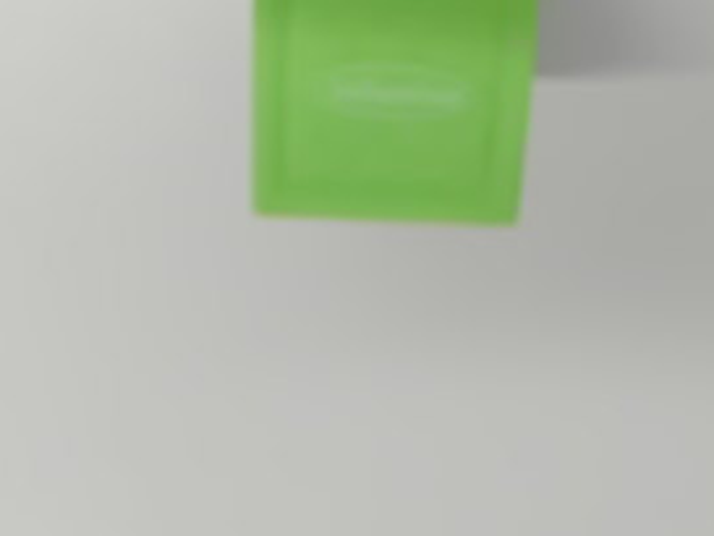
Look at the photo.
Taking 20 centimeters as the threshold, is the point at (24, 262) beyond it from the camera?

Yes.

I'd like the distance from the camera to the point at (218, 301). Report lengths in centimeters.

39 centimeters.

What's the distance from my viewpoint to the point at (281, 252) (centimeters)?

38 centimeters.

